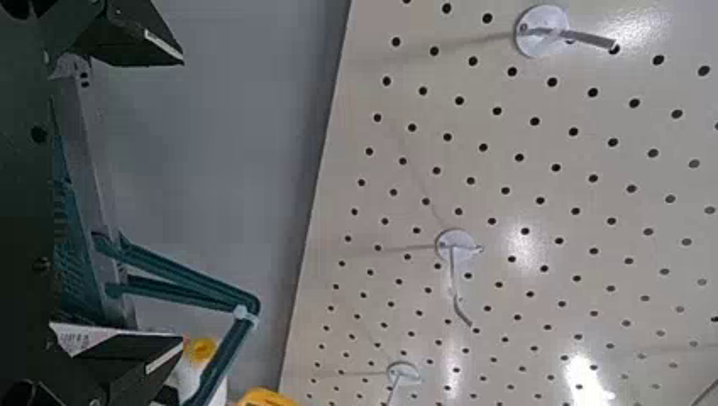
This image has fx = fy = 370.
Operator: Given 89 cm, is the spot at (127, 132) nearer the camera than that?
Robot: Yes.
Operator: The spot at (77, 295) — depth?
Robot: It's about 29.0 cm away.
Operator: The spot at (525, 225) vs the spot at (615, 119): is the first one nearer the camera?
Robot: No.
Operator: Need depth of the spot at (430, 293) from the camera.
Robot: Roughly 35.2 cm from the viewpoint.
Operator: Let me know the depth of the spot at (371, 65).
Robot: The depth is 28.0 cm.
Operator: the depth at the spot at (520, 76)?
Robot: About 26.3 cm.
